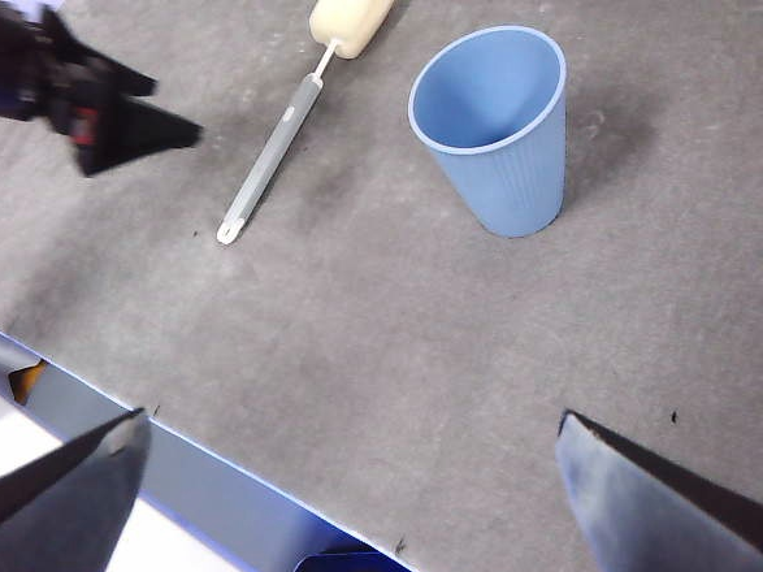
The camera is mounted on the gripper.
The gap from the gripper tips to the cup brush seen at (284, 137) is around 41.4 centimetres.
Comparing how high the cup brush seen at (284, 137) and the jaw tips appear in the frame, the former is higher.
